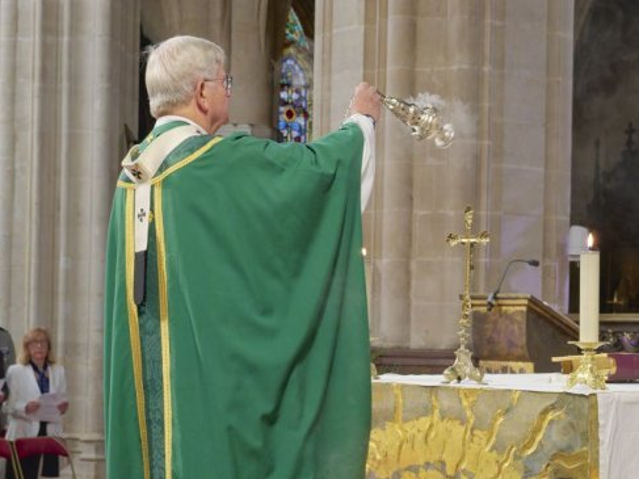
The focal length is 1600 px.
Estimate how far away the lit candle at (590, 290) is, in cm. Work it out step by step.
Edge pixels: (589, 233), (589, 347)
Real size ≈ 29.9 cm
Apparent size = 347 - 233 = 114 px
Distance = focal length × real size / apparent size = 1600 × 29.9 / 114 = 419.6 cm
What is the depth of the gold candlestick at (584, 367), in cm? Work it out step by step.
Edge pixels: (553, 362), (615, 362)
Real size ≈ 16.2 cm
Apparent size = 615 - 553 = 62 px
Distance = focal length × real size / apparent size = 1600 × 16.2 / 62 = 418.1 cm
